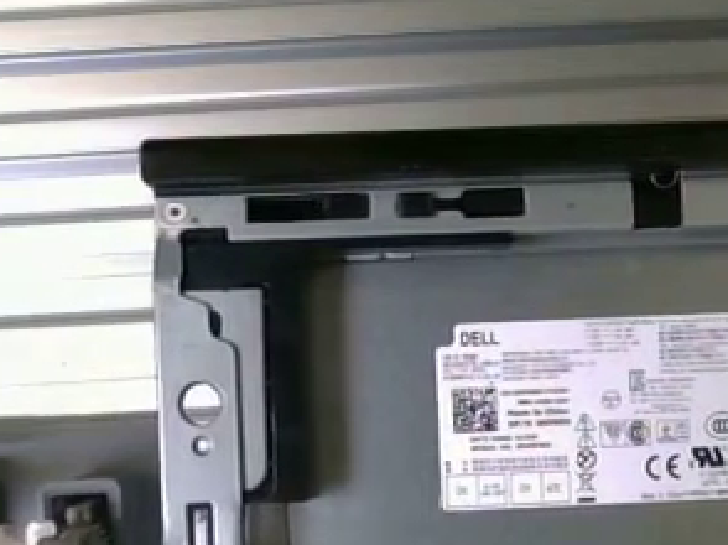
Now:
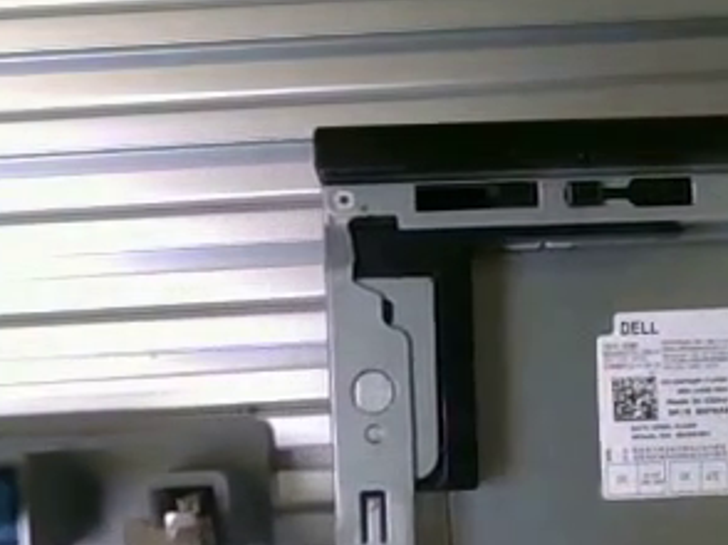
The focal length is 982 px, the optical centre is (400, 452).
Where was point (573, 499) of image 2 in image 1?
[412, 510]
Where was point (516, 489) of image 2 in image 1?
[355, 500]
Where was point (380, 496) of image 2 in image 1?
[207, 508]
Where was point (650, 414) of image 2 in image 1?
[489, 426]
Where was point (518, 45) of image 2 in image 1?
[424, 51]
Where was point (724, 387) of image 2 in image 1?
[565, 398]
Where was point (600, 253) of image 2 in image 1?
[440, 264]
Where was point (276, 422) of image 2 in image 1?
hidden
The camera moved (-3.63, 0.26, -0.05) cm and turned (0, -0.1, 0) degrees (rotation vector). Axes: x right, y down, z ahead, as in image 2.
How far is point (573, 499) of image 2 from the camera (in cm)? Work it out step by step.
Match in image 1: (412, 510)
Lens distortion: small
Without the rotation = (412, 510) rotated by (0, 0.1, 0) degrees = (414, 510)
Shift in x = 414 - 573 = -159 px
Pixels from centre = 414 - 400 = 14 px
Depth = (focal length * move right - pixels from centre * move ahead) / shift = (982 * (-3.63) - 14 * (-0.05)) / (-159) = (-3564.66 - (-0.7)) / (-159) = -3563.96 / (-159) = 22.4 cm
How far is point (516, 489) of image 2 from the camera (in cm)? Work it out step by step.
Match in image 1: (355, 500)
Lens distortion: small
Without the rotation = (355, 500) rotated by (0, 0.1, 0) degrees = (357, 500)
Shift in x = 357 - 516 = -159 px
Pixels from centre = 357 - 400 = -43 px
Depth = (focal length * move right - pixels from centre * move ahead) / shift = (982 * (-3.63) - (-43) * (-0.05)) / (-159) = (-3564.66 - 2.15) / (-159) = -3566.81 / (-159) = 22.4 cm
